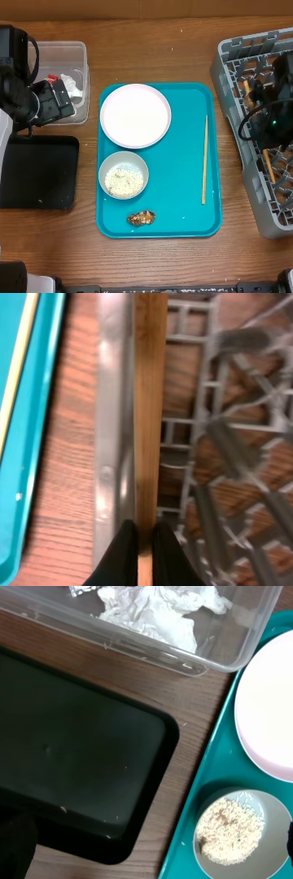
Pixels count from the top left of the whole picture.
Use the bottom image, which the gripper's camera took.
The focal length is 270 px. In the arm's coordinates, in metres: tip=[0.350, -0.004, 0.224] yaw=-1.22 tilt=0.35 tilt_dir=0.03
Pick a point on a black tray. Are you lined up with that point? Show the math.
Black tray: pixel (41, 741)
Going straight down, the gripper lands at: (140, 737)
Error right in the image ~ -0.117 m
Error up in the image ~ -0.004 m
Image right, in the arm's axes = (cos(yaw), sin(yaw)) = (cos(-1.22), sin(-1.22)) = (0.344, -0.939)
Image up, in the arm's axes = (-sin(yaw), cos(yaw)) = (0.939, 0.344)
Move = error right * image right + error up * image up = -0.117 * (0.344, -0.939) + (-0.004) * (0.939, 0.344) = (-0.044, 0.108) m
Goal = tip + move = (0.350, -0.004) + (-0.044, 0.108) = (0.306, 0.104) m
Distance to move = sqrt((-0.044)**2 + 0.108**2) = 0.117 m
Lined up (within 0.02 m)? 0.117 >= 0.02, so no
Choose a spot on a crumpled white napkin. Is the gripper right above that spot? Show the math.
Crumpled white napkin: pixel (163, 605)
Going straight down, the gripper lands at: (140, 737)
Error right in the image ~ 0.021 m
Error up in the image ~ 0.141 m
Image right, in the arm's axes = (cos(yaw), sin(yaw)) = (cos(-1.22), sin(-1.22)) = (0.344, -0.939)
Image up, in the arm's axes = (-sin(yaw), cos(yaw)) = (0.939, 0.344)
Move = error right * image right + error up * image up = 0.021 * (0.344, -0.939) + 0.141 * (0.939, 0.344) = (0.140, 0.029) m
Goal = tip + move = (0.350, -0.004) + (0.140, 0.029) = (0.490, 0.025) m
Distance to move = sqrt(0.140**2 + 0.029**2) = 0.143 m
Lined up (within 0.02 m)? 0.143 >= 0.02, so no
